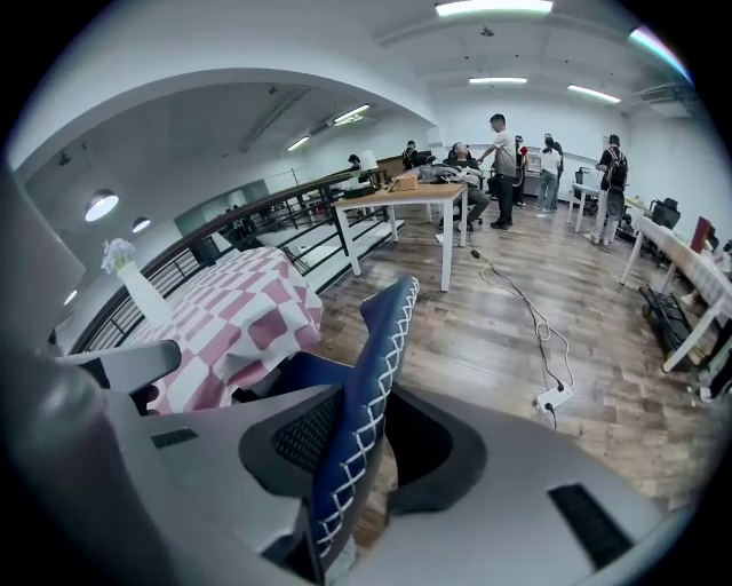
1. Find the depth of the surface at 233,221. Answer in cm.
~99.0 centimeters
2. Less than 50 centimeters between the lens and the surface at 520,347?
no
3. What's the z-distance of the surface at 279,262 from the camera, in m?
~0.470 meters
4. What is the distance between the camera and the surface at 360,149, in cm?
~451.2 centimeters
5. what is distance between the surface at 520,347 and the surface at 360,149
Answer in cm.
~637.8 centimeters
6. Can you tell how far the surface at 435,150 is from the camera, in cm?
~384.8 centimeters
